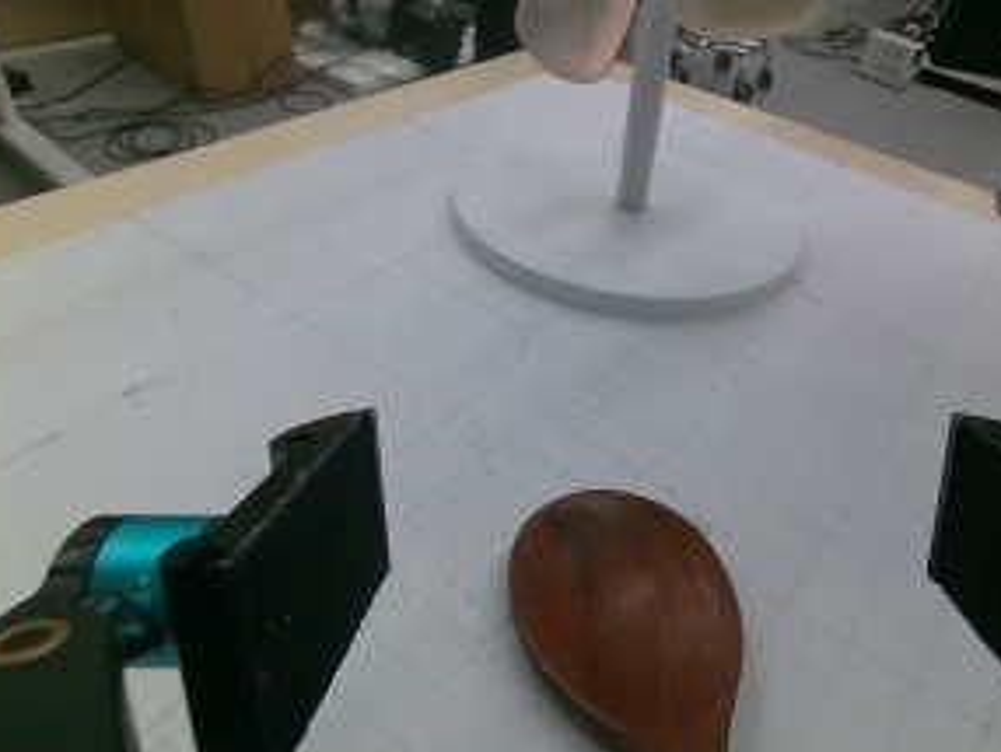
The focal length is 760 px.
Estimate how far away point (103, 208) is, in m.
0.425
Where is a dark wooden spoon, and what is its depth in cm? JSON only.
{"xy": [617, 578], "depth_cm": 25.9}
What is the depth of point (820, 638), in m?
0.258
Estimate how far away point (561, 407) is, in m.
0.329
